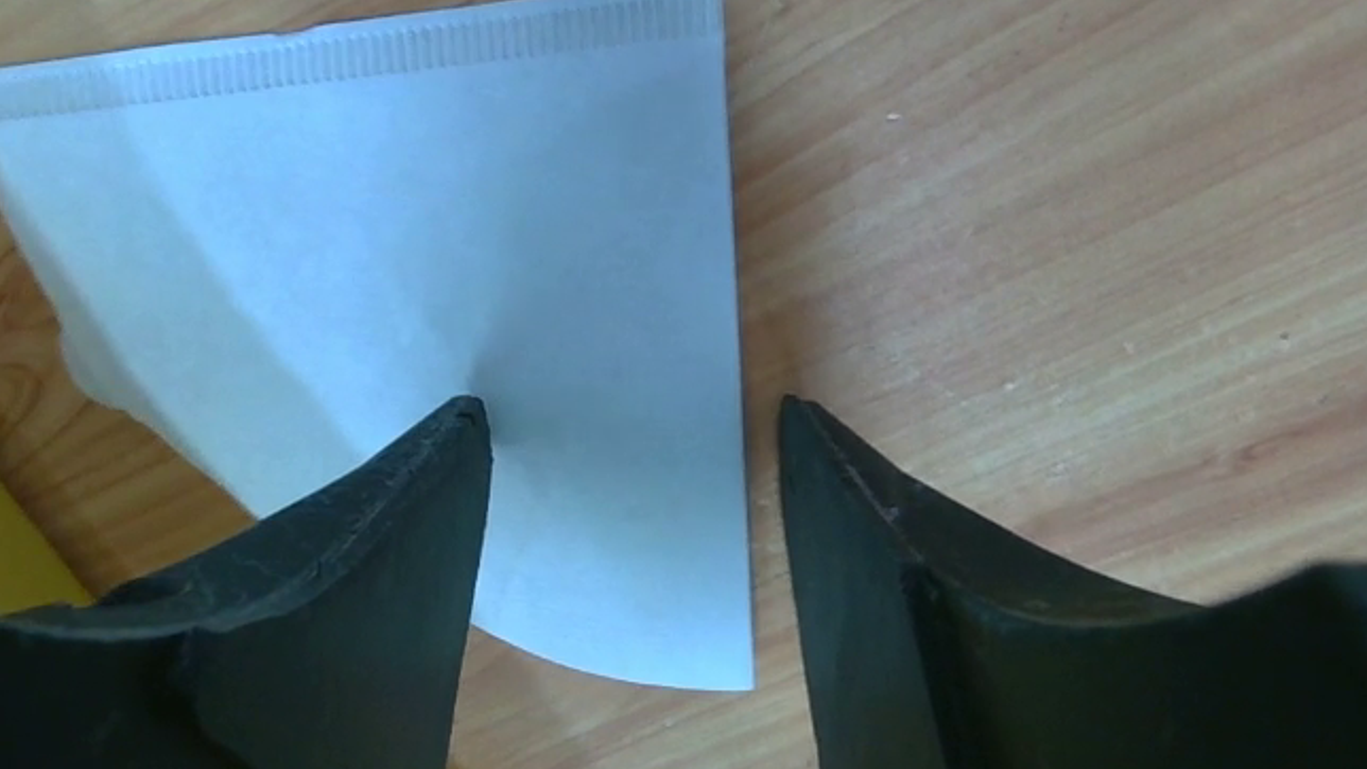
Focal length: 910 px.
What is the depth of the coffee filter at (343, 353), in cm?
15.1
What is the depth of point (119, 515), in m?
0.160
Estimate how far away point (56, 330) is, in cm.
15.0
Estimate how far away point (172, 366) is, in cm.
14.7
